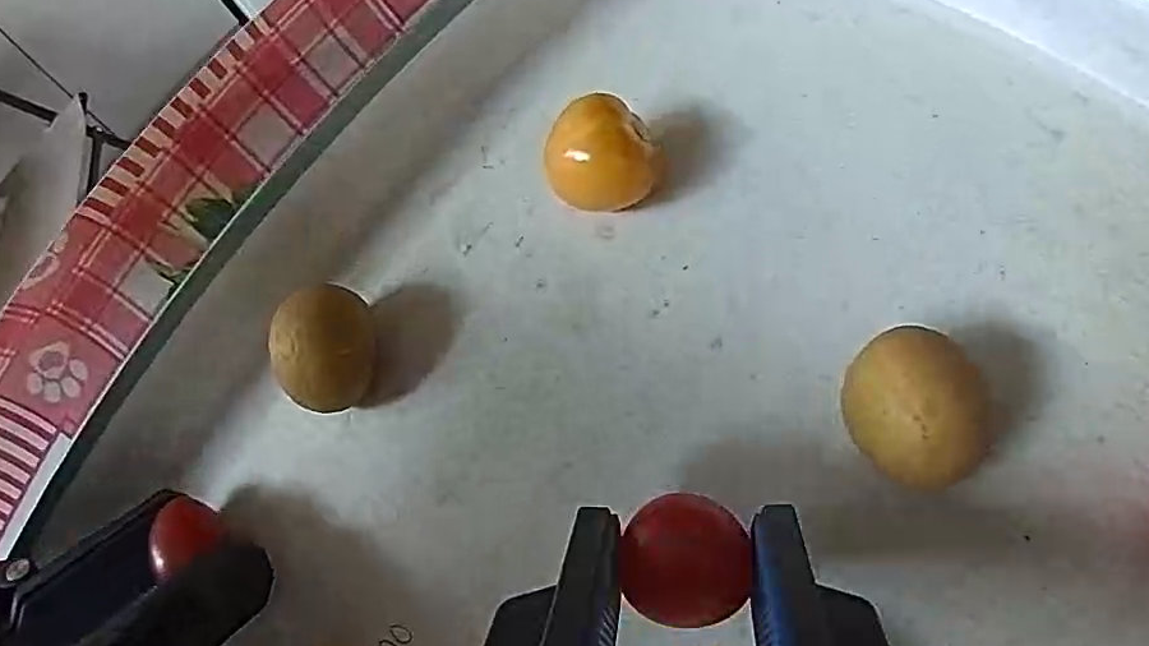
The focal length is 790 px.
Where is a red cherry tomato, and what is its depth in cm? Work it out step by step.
Pixel: (688, 567)
Edge pixels: (685, 493), (685, 627)
Size in the image = 627 - 493 = 134 px
True size: about 2.1 cm
Depth = focal length * true size / size in the image = 790 * 2.1 / 134 = 12.4 cm
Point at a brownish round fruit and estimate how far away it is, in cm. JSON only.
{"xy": [319, 336], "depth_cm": 15.3}
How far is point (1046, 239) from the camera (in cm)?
15.3
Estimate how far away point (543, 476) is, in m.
0.15
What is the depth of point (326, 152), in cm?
16.9
